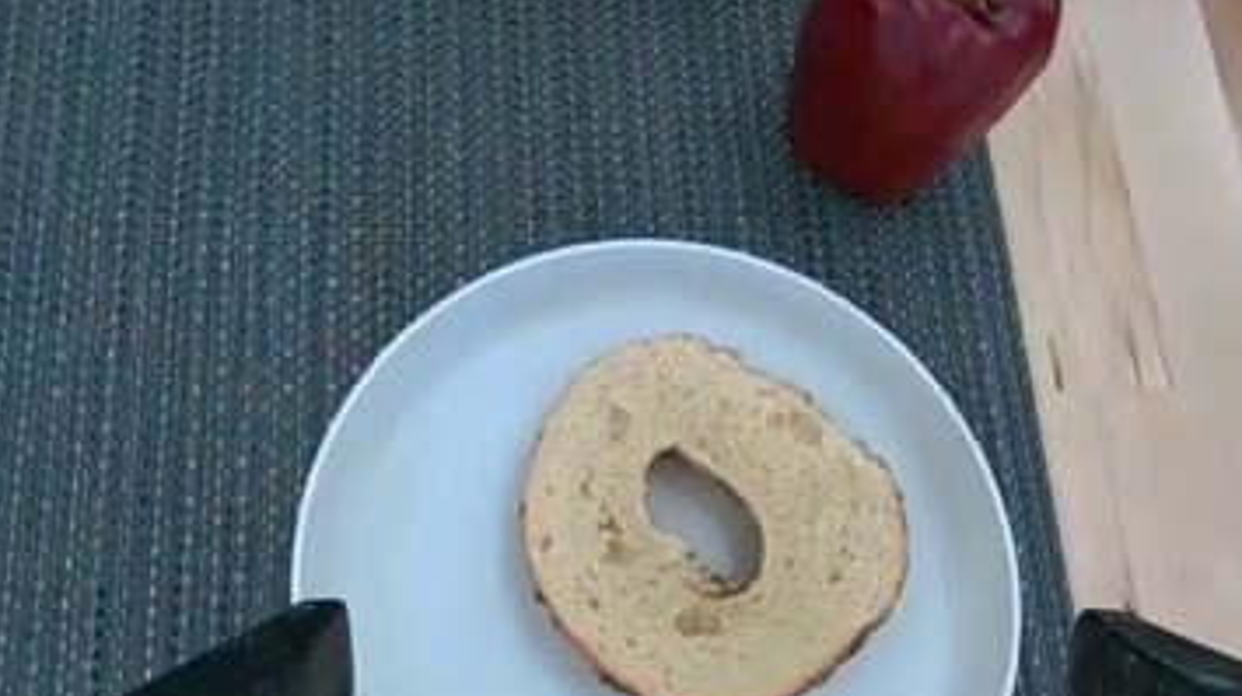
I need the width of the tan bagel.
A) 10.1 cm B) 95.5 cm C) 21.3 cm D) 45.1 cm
A) 10.1 cm
